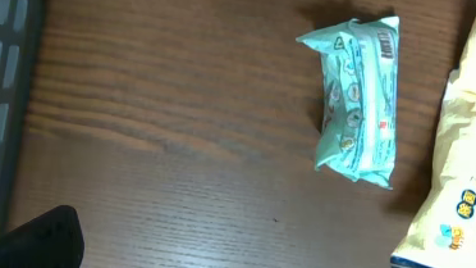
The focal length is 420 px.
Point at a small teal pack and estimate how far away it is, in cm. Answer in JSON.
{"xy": [356, 45], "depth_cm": 28.1}
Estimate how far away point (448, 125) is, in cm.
30.6
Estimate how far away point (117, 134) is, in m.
0.310
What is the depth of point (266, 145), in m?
0.316
